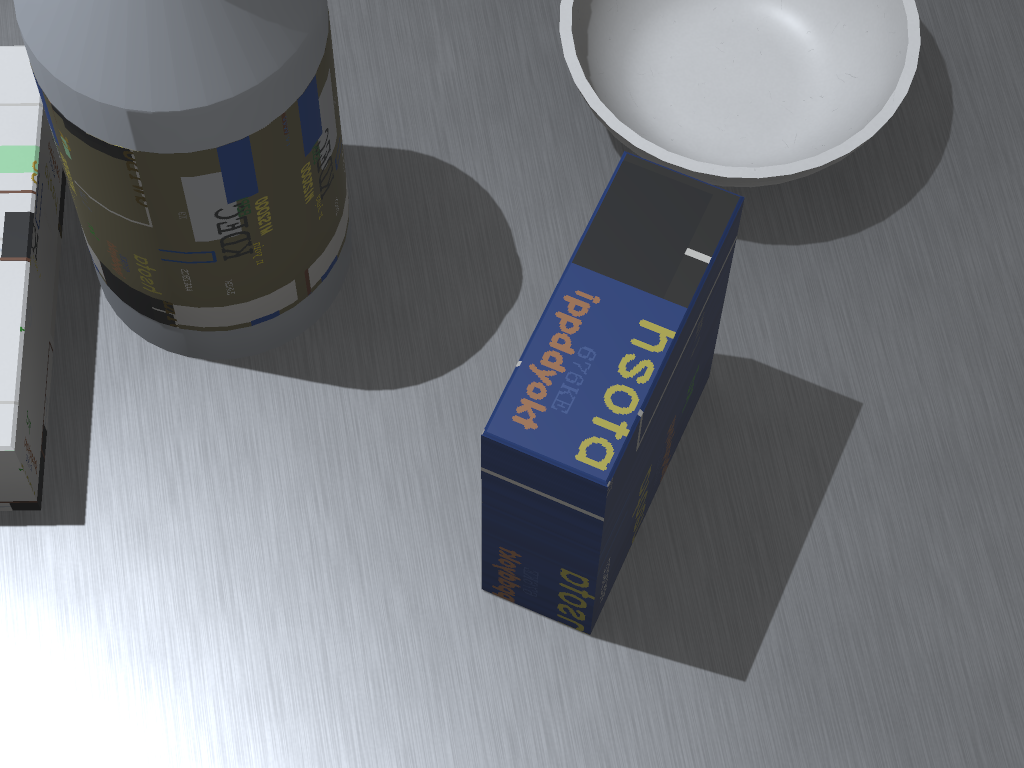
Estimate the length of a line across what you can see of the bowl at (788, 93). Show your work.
True size ≈ 7.9 cm
Edges: (581, 93), (906, 93)
Size in the image = 906 − 581 = 325 px
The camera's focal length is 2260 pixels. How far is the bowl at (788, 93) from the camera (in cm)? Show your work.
Depth = focal length × true size ÷ size in the image = 2260 × 7.9 ÷ 325 = 54.9 cm
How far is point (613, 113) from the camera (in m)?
0.56
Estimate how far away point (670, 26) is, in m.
0.59
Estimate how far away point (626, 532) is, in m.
0.51
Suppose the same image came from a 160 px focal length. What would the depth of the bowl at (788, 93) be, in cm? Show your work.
Depth = focal length × true size ÷ size in the image = 160 × 7.9 ÷ 325 = 3.9 cm
